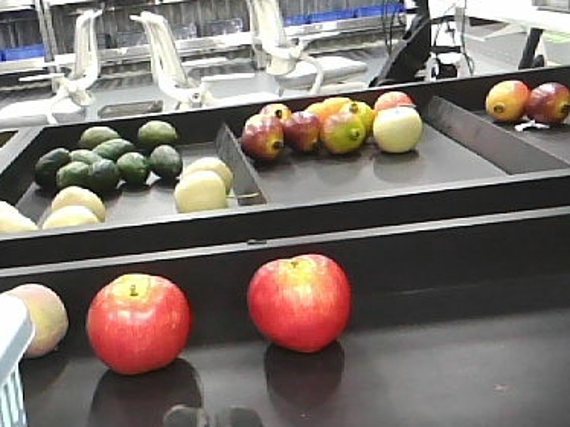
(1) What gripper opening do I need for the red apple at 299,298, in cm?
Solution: 9.6 cm.
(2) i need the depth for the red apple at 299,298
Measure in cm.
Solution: 68.7 cm.
